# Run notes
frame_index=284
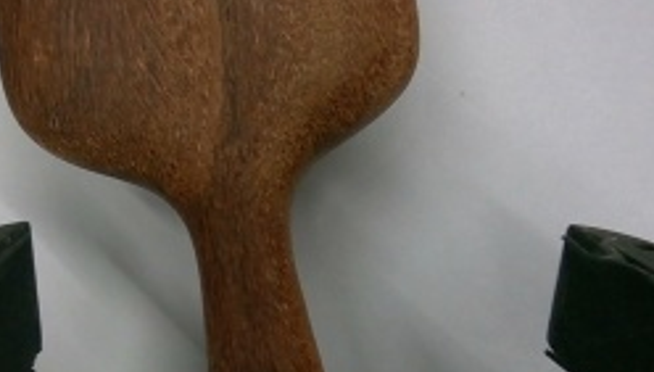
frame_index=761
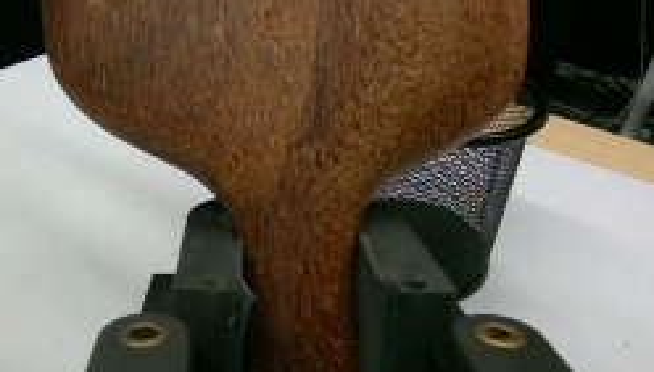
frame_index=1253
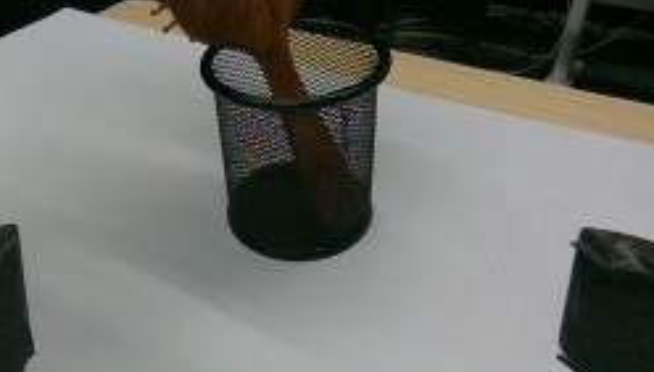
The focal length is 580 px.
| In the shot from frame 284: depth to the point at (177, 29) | 10 cm. |
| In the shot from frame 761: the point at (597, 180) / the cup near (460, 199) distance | 18 cm. |
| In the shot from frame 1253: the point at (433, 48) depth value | 187 cm. |
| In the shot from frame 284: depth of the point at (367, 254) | 13 cm. |
